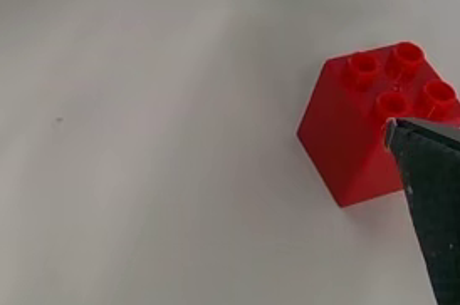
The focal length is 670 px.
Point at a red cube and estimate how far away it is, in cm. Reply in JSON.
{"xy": [366, 89], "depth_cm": 18.9}
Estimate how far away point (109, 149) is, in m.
0.21
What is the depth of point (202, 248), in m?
0.19
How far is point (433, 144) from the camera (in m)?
0.09
